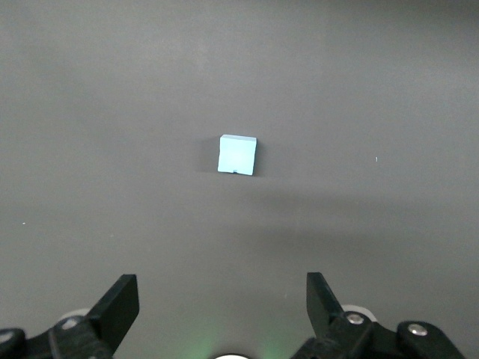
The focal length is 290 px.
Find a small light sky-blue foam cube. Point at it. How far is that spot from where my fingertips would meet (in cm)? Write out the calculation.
Where the fingertips would meet: at (223, 292), depth ~ 16.4 cm
Small light sky-blue foam cube: at (236, 149), depth ~ 51.7 cm
Forward = object depth - fingertip depth = 51.7 - 16.4 = 35.3 cm
Right of the fingertips ~ 0.2 cm
Down from the fingertips ~ -12.2 cm
Distance = sqrt(forward**2 + right**2 + down**2) = sqrt(35.3**2 + 0.2**2 + (-12.2)**2) = 37.3 cm
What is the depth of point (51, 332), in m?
0.102
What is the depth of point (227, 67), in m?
0.519
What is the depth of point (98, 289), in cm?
63.6
